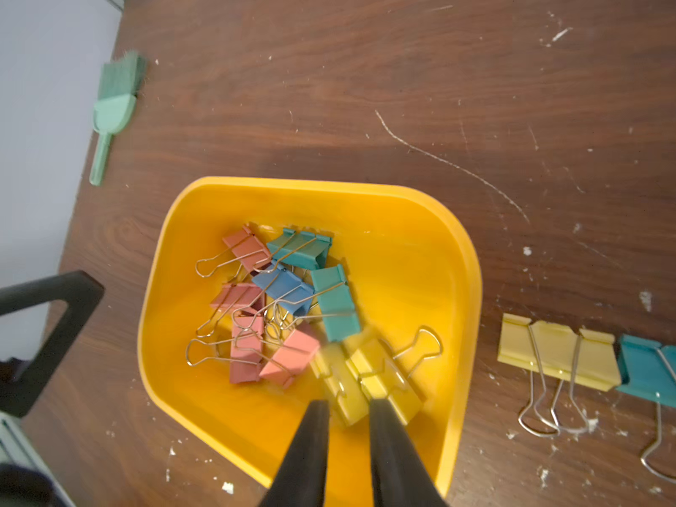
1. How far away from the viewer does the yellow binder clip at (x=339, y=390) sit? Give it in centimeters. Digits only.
19.9
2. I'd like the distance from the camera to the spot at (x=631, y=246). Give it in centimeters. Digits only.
15.8
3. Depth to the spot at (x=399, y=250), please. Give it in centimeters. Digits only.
21.0
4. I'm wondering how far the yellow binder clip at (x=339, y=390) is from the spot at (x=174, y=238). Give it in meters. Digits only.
0.183
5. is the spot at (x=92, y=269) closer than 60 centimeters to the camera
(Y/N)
Y.
